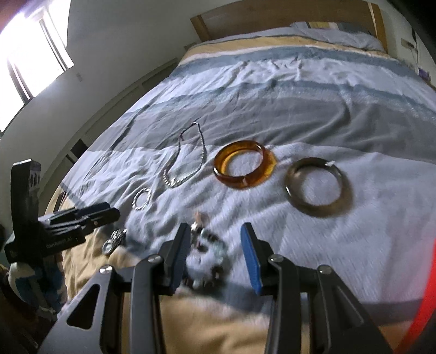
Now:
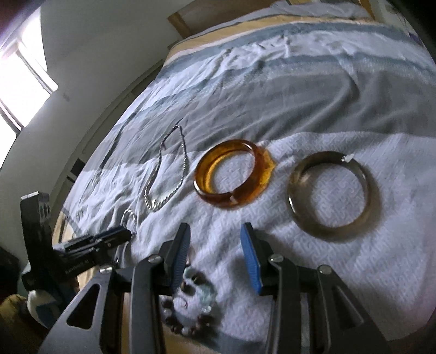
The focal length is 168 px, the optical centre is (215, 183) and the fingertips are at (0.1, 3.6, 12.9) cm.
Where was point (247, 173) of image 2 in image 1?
[255, 166]
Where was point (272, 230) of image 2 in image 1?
[271, 205]
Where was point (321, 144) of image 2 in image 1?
[312, 152]
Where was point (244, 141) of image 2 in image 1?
[256, 143]
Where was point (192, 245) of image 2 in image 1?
[207, 214]
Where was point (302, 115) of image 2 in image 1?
[301, 130]
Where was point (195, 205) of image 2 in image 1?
[212, 184]
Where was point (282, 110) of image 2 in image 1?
[286, 125]
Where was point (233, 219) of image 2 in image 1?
[243, 195]
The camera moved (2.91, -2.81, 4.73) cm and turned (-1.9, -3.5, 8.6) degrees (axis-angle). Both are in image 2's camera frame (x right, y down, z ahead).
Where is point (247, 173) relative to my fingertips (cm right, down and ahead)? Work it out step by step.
Match in image 1: (255, 166)
Lens distortion: small
Without the rotation = (255, 166) rotated by (1.9, 3.5, -8.6) degrees = (263, 153)
Shift in y = 153 - 173 = -20 px
Pixels from centre = 153 - 183 = -30 px
Depth = (focal length * move down - pixels from centre * move ahead) / shift = (168 * (-2.81) - (-30) * 4.73) / (-20) = (-472.08 - (-141.9)) / (-20) = -330.18 / (-20) = 16.5 cm
Right of the camera = (x - centre x) * depth / focal length = (247 - 215) * 16.5 / 168 = 3.1 cm
Down from the camera = (y - centre y) * depth / focal length = (173 - 183) * 16.5 / 168 = -1.0 cm
Offset = (right, down, depth) - fingertips = (3.1, -1.0, 16.5) - (0.1, 3.6, 12.9) = (3.0, -4.6, 3.6) cm
Between the fingers? no
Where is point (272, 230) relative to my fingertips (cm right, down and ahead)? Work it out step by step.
Match in image 1: (271, 205)
Lens distortion: small
Without the rotation = (271, 205) rotated by (1.9, 3.5, -8.6) degrees = (285, 190)
Shift in y = 190 - 230 = -40 px
Pixels from centre = 190 - 183 = 7 px
Depth = (focal length * move down - pixels from centre * move ahead) / shift = (168 * (-2.81) - 7 * 4.73) / (-40) = (-472.08 - 33.11) / (-40) = -505.19 / (-40) = 12.6 cm
Right of the camera ~ 4.5 cm
Down from the camera ~ 3.8 cm
Offset = (right, down, depth) - fingertips = (4.5, 3.8, 12.6) - (0.1, 3.6, 12.9) = (4.4, 0.2, -0.3) cm
Between the fingers? maybe
